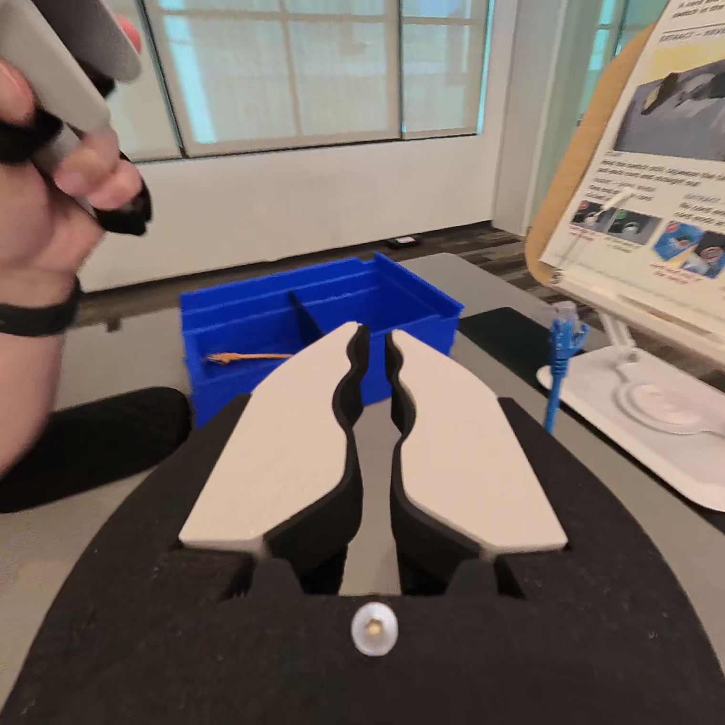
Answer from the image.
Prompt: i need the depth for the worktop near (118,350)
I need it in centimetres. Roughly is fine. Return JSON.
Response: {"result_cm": 59}

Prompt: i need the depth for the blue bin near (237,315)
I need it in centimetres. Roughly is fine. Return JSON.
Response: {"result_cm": 53}

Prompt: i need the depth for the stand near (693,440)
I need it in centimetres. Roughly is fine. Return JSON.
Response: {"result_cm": 37}

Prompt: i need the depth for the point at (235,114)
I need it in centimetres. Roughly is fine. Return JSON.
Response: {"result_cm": 247}

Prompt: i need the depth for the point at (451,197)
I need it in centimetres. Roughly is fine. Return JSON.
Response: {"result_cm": 329}

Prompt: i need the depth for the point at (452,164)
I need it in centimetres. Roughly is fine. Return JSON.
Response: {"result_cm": 315}

